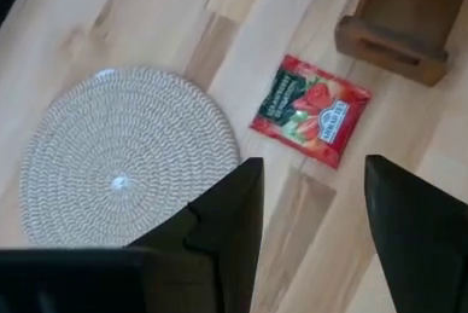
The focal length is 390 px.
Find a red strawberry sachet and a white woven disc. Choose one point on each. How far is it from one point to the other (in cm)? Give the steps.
Red strawberry sachet: at (311, 108), depth ≈ 30.2 cm
White woven disc: at (132, 148), depth ≈ 32.2 cm
Gap across the image ≈ 15.0 cm
Depth gap = 32.2 - 30.2 = 2.0 cm
Total distance = √(gap across the image² + depth gap²) = √(15.0² + 2.0²) = 15.1 cm
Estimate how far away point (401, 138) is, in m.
0.290
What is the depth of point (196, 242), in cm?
6.2
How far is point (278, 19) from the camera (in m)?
0.324
